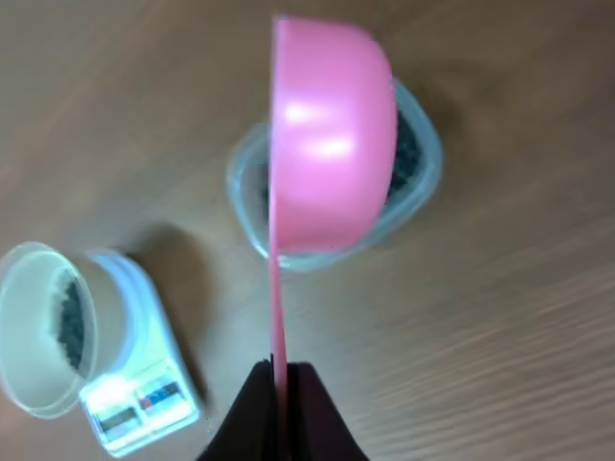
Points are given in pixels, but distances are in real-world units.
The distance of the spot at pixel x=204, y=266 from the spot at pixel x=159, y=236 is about 74 millimetres.
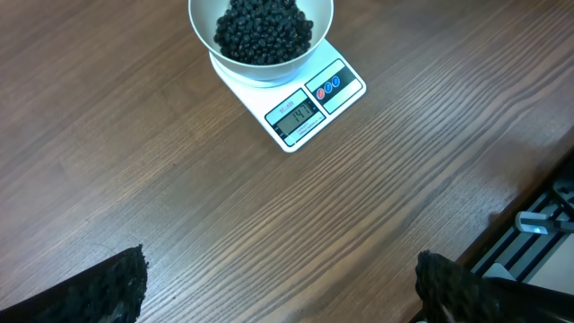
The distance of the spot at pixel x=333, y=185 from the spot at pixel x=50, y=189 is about 373 millimetres.
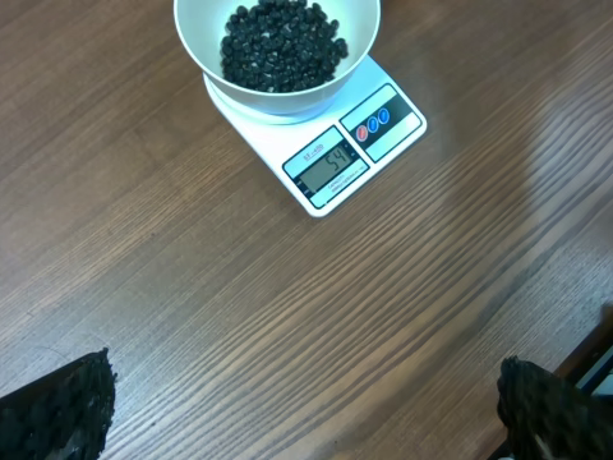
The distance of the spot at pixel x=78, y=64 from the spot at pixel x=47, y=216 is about 162 millimetres.
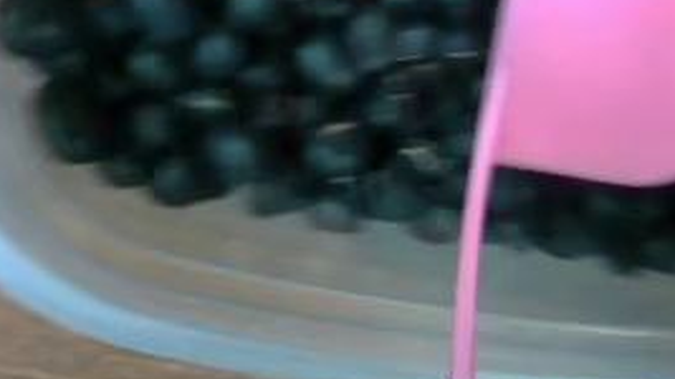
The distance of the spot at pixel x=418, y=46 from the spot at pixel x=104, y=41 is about 46 millimetres.
